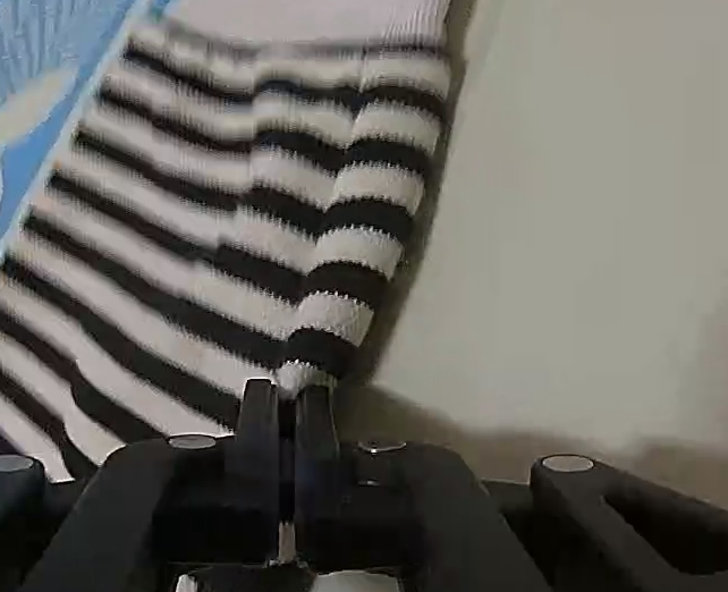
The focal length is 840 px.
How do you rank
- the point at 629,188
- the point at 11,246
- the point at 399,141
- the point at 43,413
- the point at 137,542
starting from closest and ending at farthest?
the point at 137,542, the point at 629,188, the point at 399,141, the point at 43,413, the point at 11,246

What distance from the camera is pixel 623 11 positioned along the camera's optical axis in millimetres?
177

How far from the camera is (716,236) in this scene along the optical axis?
14.7 centimetres

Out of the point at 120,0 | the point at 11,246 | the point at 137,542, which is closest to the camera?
the point at 137,542

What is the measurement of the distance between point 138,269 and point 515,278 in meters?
0.104

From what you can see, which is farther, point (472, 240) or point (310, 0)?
point (310, 0)

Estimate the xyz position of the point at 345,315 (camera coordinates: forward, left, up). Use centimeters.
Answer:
(17.1, 0.4, -0.4)

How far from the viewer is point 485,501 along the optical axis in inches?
3.51

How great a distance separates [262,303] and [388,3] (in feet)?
0.275

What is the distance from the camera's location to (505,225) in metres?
0.172

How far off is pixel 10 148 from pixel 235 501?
245 mm

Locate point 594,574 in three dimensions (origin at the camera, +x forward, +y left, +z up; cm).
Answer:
(7.6, -2.2, -2.7)

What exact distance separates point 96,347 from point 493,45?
12.6 cm

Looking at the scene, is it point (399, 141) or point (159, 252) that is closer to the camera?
point (399, 141)

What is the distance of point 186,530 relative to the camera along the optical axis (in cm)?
9.4

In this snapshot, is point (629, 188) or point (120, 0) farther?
point (120, 0)

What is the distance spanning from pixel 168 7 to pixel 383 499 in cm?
22.2

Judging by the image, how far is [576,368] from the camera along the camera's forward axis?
152 mm

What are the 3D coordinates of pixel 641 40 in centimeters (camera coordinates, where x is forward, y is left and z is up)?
(17.2, -6.1, 5.4)

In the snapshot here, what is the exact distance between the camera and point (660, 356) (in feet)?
0.472

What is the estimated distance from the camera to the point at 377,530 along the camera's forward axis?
0.095m

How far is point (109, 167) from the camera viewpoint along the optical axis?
0.816 feet

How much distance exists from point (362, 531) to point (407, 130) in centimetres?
11.1
